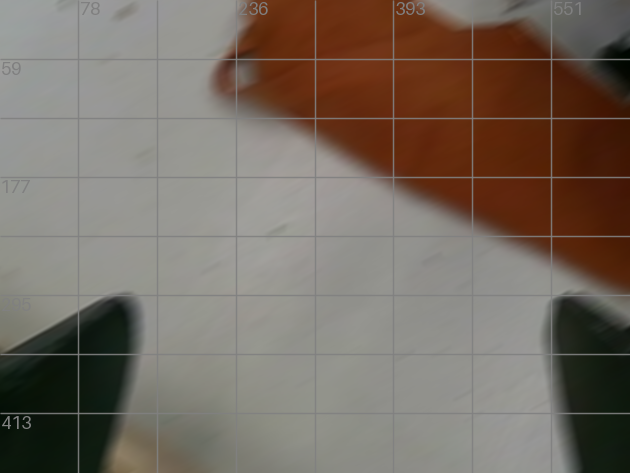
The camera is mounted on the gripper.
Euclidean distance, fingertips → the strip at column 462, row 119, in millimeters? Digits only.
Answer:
217
